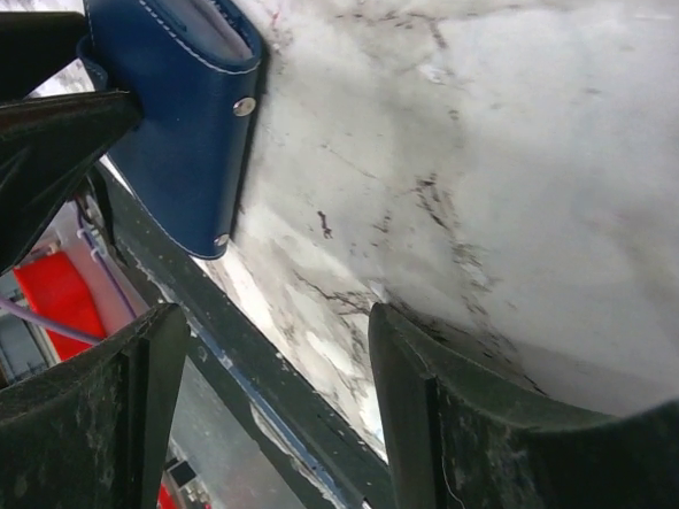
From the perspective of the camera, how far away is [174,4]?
135 millimetres

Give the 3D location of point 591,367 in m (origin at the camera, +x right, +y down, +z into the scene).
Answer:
(0.050, 0.022, 0.104)

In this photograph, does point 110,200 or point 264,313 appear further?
point 110,200

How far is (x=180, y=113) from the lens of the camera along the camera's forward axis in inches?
6.02

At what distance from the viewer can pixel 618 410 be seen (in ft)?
0.34

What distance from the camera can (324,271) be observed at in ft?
0.55

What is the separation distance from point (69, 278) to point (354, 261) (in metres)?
0.70

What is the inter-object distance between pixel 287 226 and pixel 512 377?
87 millimetres

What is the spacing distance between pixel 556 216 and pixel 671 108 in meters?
0.03

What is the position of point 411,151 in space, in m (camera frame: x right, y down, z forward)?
(0.016, -0.023, 0.114)

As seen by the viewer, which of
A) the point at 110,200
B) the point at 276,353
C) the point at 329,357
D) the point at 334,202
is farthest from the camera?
the point at 110,200

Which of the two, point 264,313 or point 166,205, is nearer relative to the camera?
point 166,205

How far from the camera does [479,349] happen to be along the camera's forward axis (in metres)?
0.13

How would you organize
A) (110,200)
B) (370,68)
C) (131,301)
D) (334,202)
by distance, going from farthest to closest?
(131,301)
(110,200)
(334,202)
(370,68)

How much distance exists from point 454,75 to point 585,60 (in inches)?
0.96

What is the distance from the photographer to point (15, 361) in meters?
2.12

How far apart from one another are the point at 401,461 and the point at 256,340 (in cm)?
15.9

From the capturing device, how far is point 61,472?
0.07m

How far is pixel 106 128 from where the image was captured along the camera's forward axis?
161 mm

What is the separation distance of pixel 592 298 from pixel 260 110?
0.11 meters

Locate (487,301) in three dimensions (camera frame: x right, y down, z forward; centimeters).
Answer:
(3.3, 1.1, 11.7)

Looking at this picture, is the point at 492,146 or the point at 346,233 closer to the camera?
the point at 492,146

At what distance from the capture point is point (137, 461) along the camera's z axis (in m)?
0.10
